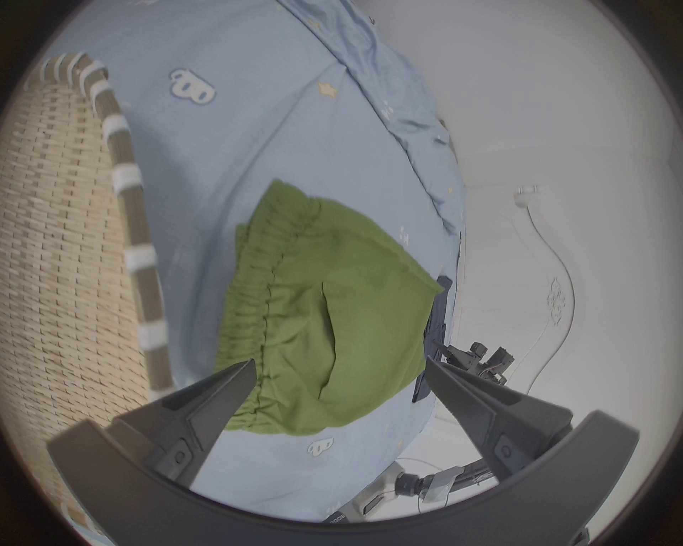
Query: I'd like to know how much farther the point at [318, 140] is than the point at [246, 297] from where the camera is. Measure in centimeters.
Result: 6.5 centimeters
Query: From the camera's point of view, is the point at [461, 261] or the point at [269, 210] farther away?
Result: the point at [461, 261]
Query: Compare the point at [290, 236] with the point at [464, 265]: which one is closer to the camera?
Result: the point at [290, 236]
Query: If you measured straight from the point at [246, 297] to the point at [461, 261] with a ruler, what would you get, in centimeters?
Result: 114.1 centimeters
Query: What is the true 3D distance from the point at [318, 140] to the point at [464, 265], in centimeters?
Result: 106.0 centimeters
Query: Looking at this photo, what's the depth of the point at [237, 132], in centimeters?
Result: 12.6 centimeters
